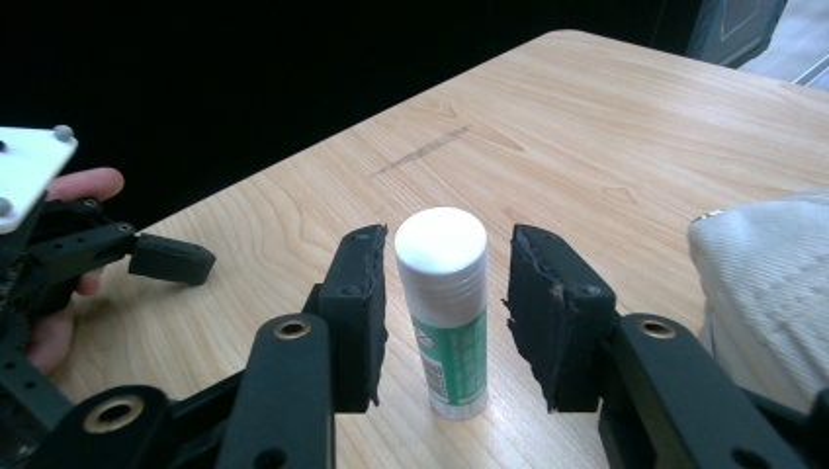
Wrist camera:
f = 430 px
* **the white glue stick located at column 440, row 235 depth estimate:** 11.5 centimetres.
* **the white glue stick located at column 440, row 235 measured width:** 2.2 centimetres.
* **the green label located at column 452, row 346 depth (from camera):** 13.2 centimetres.
